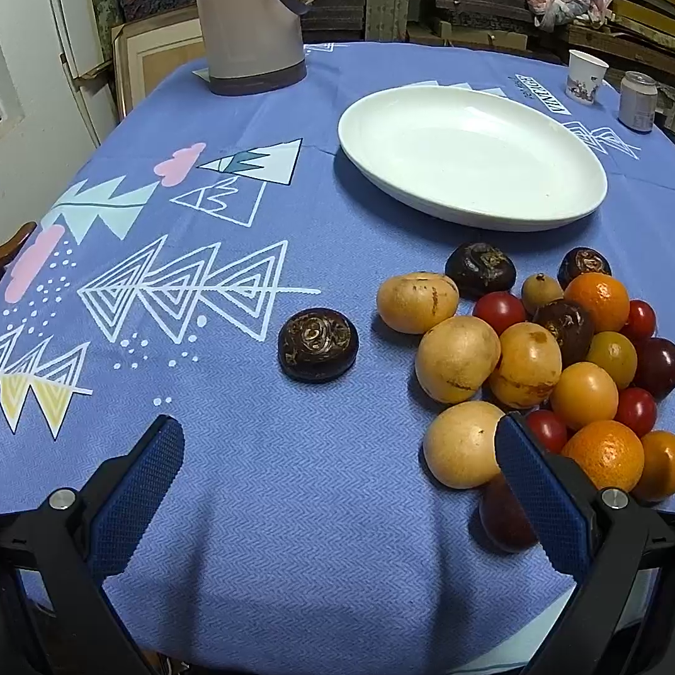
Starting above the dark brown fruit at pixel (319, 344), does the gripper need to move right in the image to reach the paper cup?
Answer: yes
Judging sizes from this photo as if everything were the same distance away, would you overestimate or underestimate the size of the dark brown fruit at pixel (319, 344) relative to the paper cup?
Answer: overestimate
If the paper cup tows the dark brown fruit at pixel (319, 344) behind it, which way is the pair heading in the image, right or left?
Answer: right
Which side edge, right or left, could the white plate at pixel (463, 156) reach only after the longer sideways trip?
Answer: left
